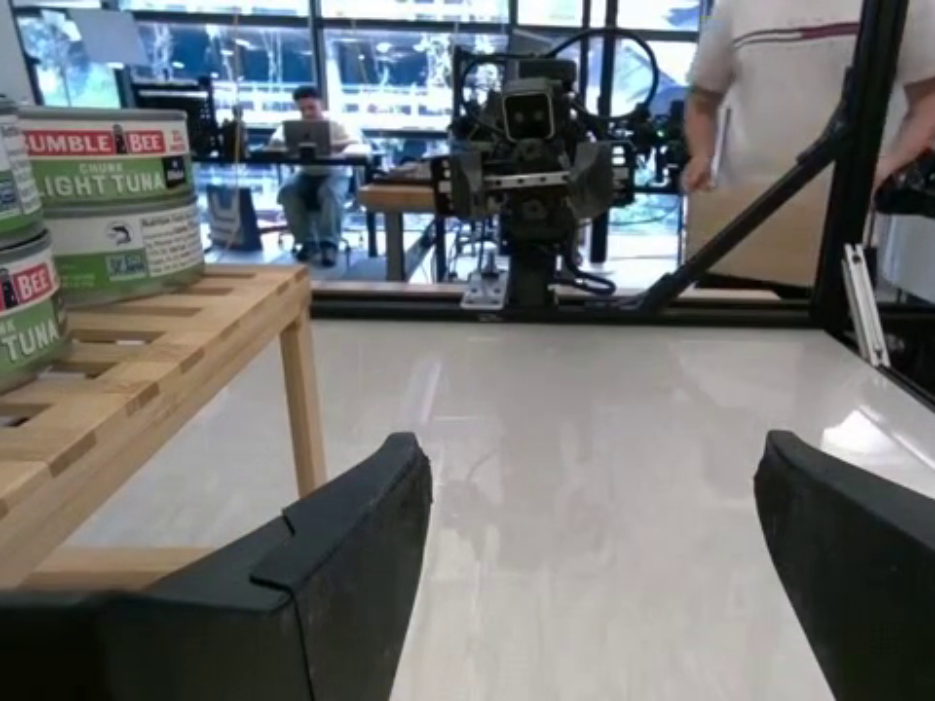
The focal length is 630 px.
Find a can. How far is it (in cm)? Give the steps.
Position in the image: (110, 154)
Opposite edges: (105, 109), (110, 200)
Span in pixels = √((110 − 105)² + (200 − 109)²) = 91 px
Real span ≈ 3.3 cm
Distance from the camera = focal length × real span ÷ span in pixels = 630 × 3.3 ÷ 91 = 22.8 cm
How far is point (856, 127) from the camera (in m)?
0.704
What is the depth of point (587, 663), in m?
0.297
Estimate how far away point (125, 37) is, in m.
3.279
